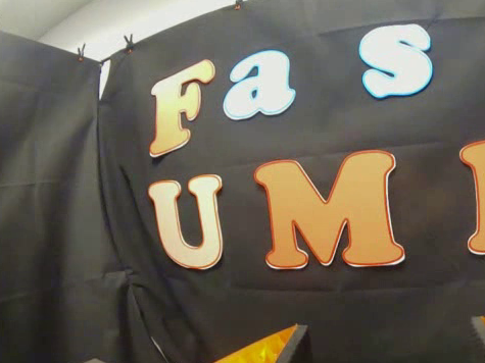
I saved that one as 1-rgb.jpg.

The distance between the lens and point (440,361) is 0.641 metres.
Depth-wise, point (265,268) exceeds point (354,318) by 0.154 metres.
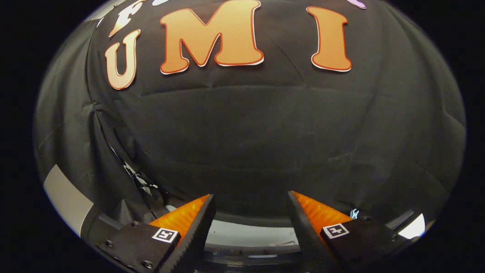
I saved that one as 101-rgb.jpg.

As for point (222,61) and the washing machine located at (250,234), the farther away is the washing machine located at (250,234).
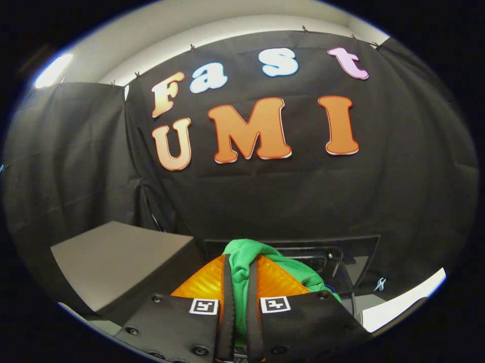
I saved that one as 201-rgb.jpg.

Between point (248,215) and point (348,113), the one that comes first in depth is point (348,113).
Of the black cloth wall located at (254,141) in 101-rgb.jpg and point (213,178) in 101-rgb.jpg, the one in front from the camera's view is the black cloth wall located at (254,141) in 101-rgb.jpg.
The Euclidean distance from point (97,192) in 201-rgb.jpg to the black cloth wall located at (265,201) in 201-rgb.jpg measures 1.065 metres.
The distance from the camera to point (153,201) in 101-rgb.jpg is 0.993 metres.
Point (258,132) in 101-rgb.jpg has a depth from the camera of 0.544 metres.
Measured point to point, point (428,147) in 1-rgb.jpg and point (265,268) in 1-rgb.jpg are 0.587 metres apart.
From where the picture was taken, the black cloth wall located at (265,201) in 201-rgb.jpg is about 0.806 metres away.
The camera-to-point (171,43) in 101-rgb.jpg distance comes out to 0.408 metres.
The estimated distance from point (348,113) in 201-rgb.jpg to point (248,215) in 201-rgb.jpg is 0.787 metres.
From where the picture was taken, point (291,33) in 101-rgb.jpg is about 0.355 metres away.
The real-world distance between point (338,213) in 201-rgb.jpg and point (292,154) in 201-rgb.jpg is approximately 0.398 metres.
